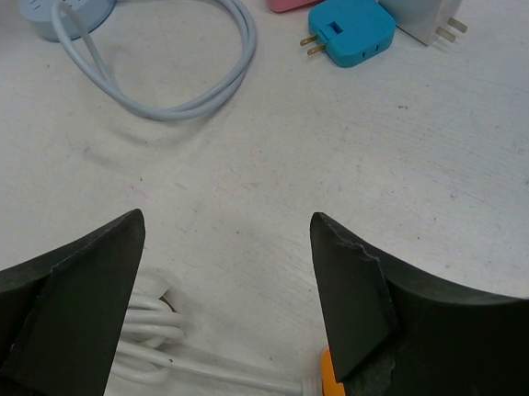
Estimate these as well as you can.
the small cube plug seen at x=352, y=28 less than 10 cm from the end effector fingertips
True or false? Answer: False.
